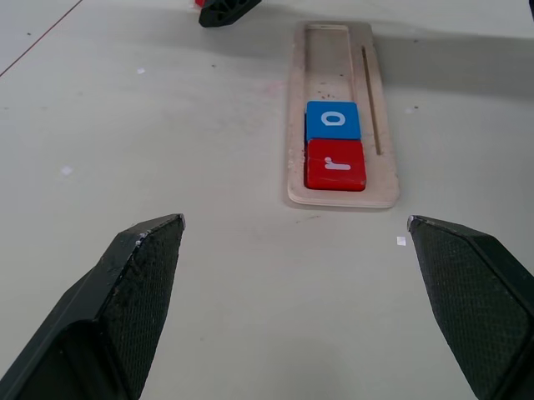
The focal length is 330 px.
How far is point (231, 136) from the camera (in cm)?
19.7
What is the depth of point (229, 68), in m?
0.231
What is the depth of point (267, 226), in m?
0.165
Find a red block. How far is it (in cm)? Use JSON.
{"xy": [335, 162], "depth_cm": 17.5}
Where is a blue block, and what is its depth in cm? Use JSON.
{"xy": [330, 120], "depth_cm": 19.1}
